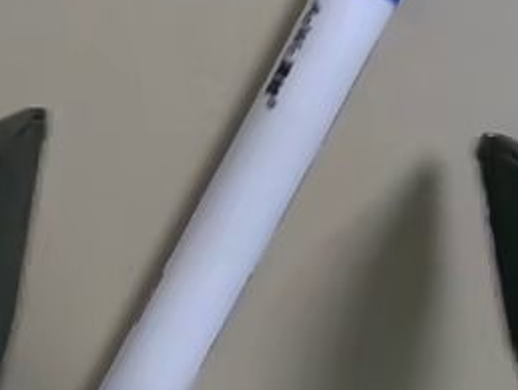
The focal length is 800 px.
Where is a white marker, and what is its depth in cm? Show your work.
Position in the image: (292, 167)
Opposite edges: (237, 129), (308, 167)
Size in pixels = sqrt((308 - 237)**2 + (167 - 129)**2) = 81 px
Real size ~ 1.4 cm
Distance = focal length * real size / size in pixels = 800 * 1.4 / 81 = 13.8 cm
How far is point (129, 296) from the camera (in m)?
0.155
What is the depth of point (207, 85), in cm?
15.2
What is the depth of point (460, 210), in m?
0.145
